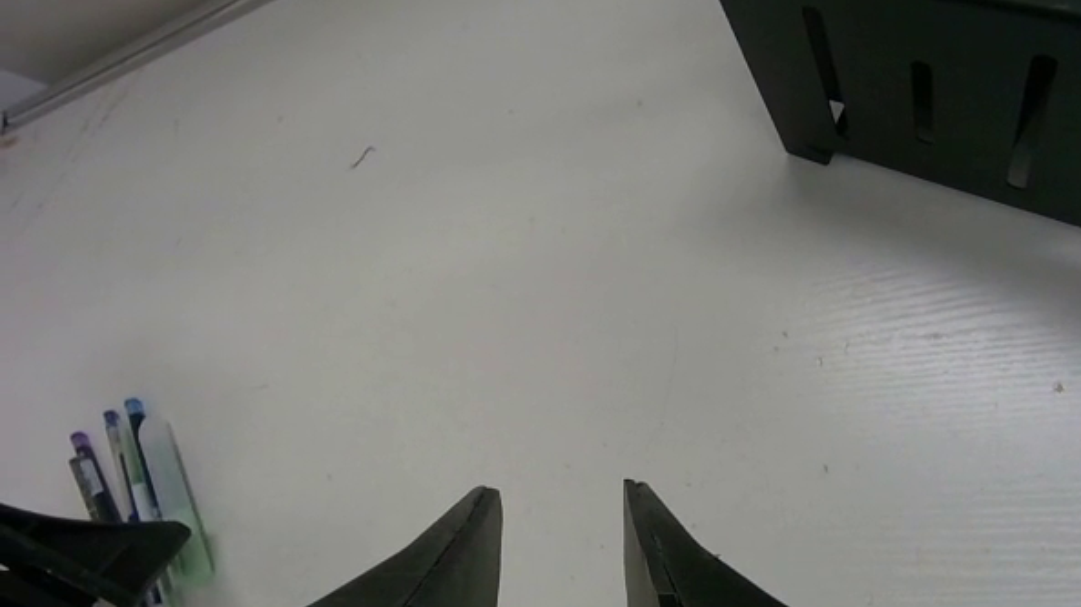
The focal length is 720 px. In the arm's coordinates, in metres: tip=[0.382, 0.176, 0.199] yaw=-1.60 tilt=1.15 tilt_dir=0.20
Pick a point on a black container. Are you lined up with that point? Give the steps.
Black container: at (1007, 82)
Where the gripper would land if lowered straight down: (764, 531)
Offset right in the picture: about 0.098 m
Offset up in the picture: about 0.109 m
Picture right, in the arm's axes = (cos(yaw), sin(yaw)) = (cos(-1.60), sin(-1.60)) = (-0.029, -1.000)
Picture up, in the arm's axes = (-sin(yaw), cos(yaw)) = (1.000, -0.029)
Move = offset right * picture right + offset up * picture up = 0.098 * (-0.029, -1.000) + 0.109 * (1.000, -0.029) = (0.106, -0.101) m
Goal = tip + move = (0.382, 0.176) + (0.106, -0.101) = (0.488, 0.075) m
Length of the move = sqrt(0.106^2 + (-0.101)^2) = 0.146 m
Lined up (within 0.02 m)? 0.146 >= 0.02, so no
